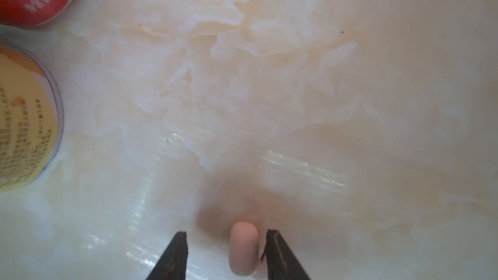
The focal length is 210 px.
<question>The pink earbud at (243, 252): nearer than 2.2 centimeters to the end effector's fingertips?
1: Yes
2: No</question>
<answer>1</answer>
